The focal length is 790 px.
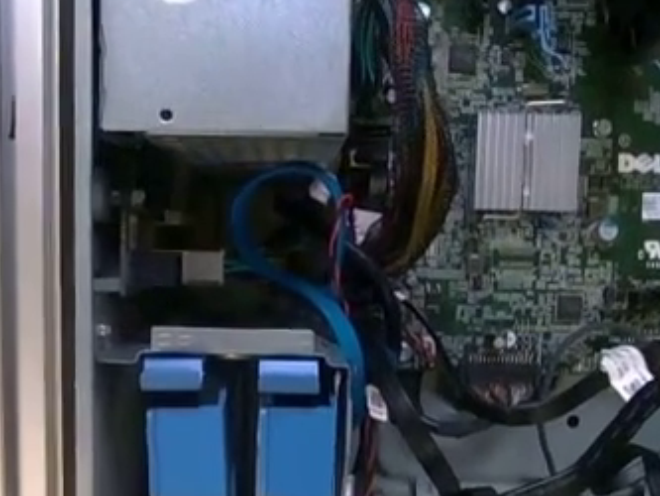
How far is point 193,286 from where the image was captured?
0.269m

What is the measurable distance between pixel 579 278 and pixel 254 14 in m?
0.211

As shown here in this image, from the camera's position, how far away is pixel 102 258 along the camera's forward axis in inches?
8.25

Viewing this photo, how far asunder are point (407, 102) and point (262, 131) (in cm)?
8.2

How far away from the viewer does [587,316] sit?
0.352m

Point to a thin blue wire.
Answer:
(242, 227)

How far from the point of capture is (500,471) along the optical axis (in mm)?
362

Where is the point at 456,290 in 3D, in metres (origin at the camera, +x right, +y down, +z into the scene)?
(0.055, 0.019, 0.348)

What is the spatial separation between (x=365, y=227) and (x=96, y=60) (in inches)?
5.20

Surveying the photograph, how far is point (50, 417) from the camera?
36.1cm

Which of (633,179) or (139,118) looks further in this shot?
(633,179)

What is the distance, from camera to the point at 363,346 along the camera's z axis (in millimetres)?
260

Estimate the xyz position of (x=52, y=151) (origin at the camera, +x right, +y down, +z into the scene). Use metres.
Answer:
(-0.130, -0.045, 0.361)

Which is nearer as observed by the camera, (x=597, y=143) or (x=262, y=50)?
(x=262, y=50)

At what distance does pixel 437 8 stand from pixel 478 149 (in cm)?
6.2

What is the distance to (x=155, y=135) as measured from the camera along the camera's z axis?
0.201 meters

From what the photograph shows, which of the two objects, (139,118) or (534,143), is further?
(534,143)

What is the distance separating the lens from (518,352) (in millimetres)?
350
